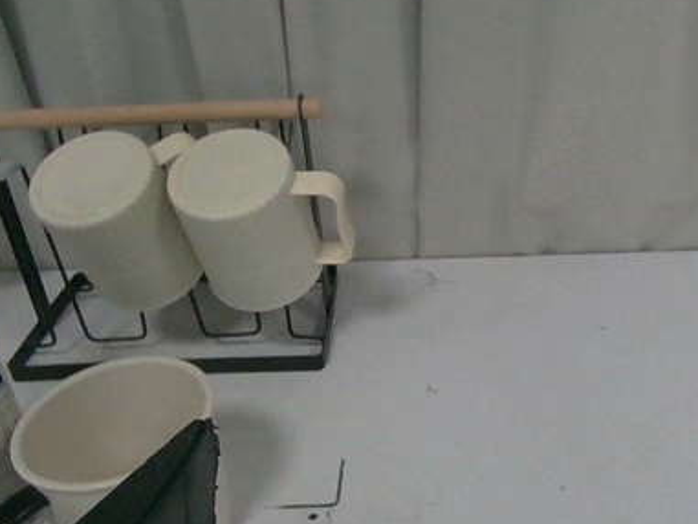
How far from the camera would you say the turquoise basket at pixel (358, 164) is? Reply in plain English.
This image doesn't seem to have a turquoise basket in it.

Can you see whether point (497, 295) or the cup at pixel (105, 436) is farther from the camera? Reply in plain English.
Point (497, 295) is farther.

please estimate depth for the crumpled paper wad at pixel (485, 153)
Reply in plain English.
I can't answer that: there isn't a crumpled paper wad in the photo.

